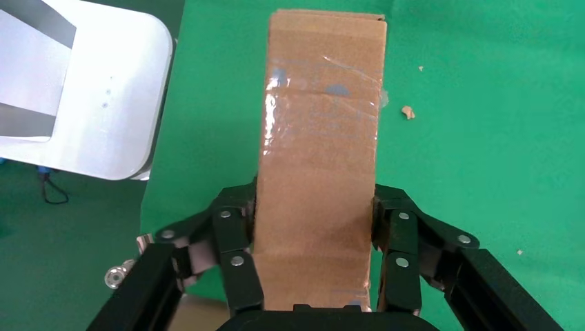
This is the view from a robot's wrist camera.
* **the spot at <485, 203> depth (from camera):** 38 cm
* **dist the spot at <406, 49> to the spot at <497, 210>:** 24 cm
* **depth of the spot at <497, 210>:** 37 cm
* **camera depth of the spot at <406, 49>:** 40 cm
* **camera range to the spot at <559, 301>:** 37 cm
